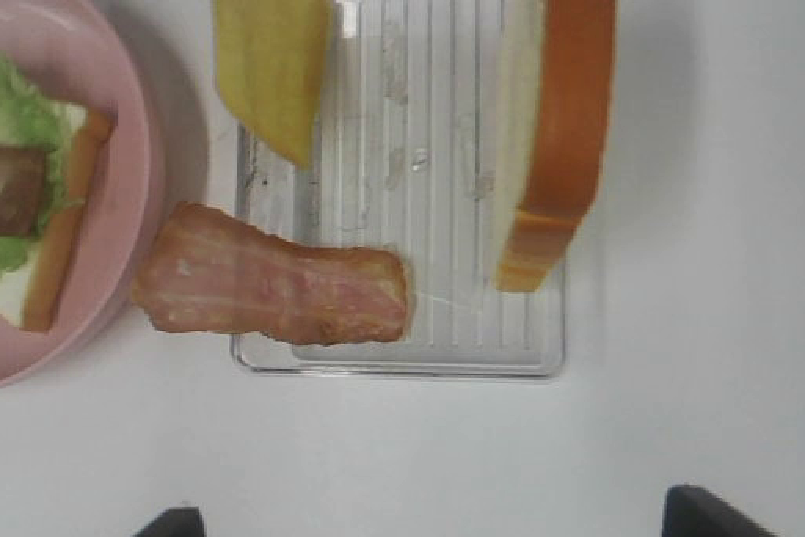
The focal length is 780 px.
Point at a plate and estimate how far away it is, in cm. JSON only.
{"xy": [63, 43], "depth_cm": 37.2}
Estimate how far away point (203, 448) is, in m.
0.358
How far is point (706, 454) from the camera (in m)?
0.322
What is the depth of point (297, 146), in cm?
34.4
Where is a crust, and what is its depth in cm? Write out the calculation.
Location: (579, 38)
Endpoints: (535, 141), (601, 153)
Span in the image = sqrt((601 - 535)^2 + (153 - 141)^2) = 67 px
Physical span ≈ 1.9 cm
Distance from the camera = focal length * physical span / span in the image = 780 * 1.9 / 67 = 22.1 cm
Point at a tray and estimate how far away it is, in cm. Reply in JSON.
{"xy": [397, 179], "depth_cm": 35.1}
